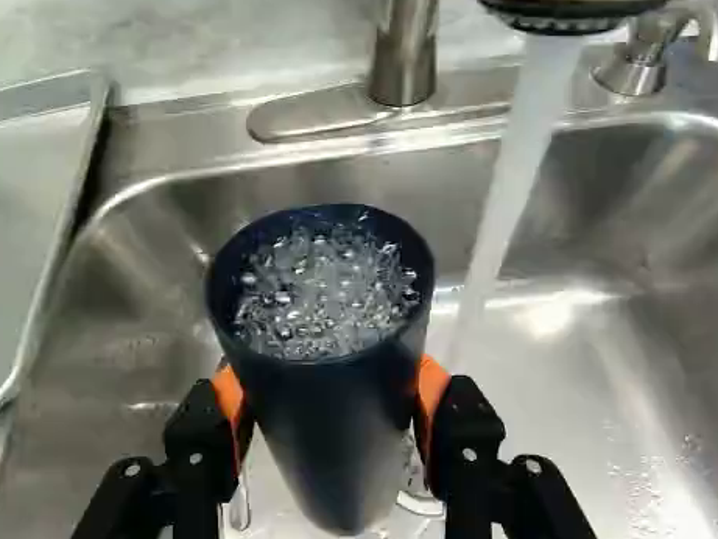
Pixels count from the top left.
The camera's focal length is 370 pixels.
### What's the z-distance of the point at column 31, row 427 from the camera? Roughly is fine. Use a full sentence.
The point at column 31, row 427 has a depth from the camera of 20 centimetres.

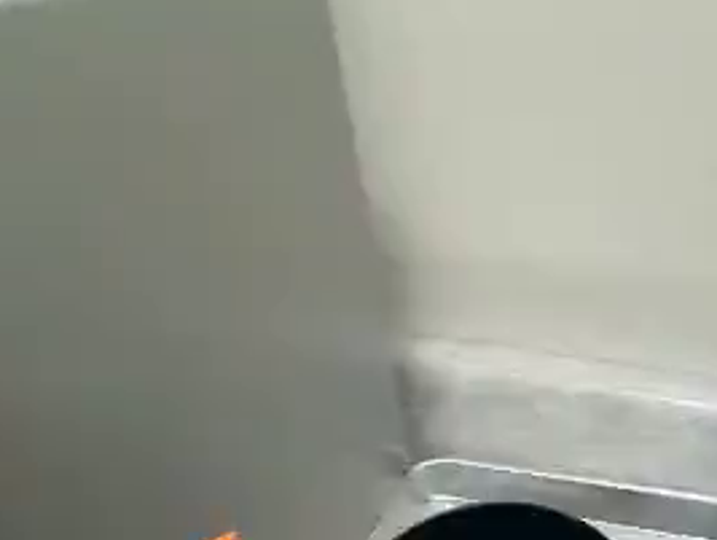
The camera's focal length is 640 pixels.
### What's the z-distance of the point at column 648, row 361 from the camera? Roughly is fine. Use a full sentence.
The point at column 648, row 361 has a depth from the camera of 37 centimetres.

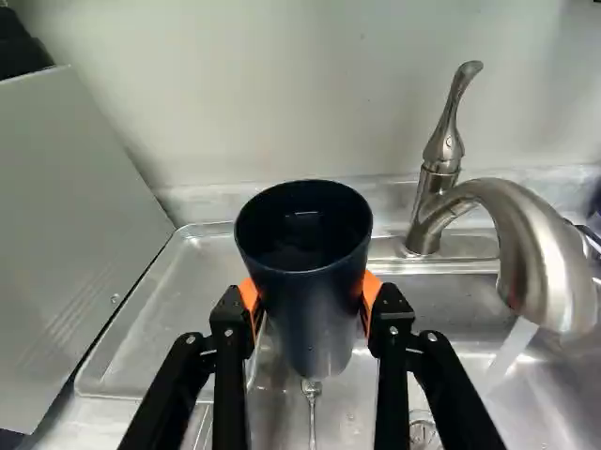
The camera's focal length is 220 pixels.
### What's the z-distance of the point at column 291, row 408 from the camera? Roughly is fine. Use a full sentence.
The point at column 291, row 408 has a depth from the camera of 31 centimetres.

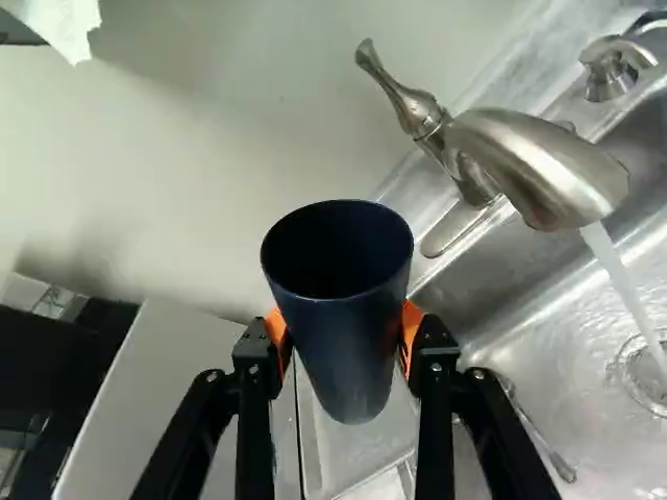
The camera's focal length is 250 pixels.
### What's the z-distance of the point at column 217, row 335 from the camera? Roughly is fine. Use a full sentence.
The point at column 217, row 335 has a depth from the camera of 45 centimetres.

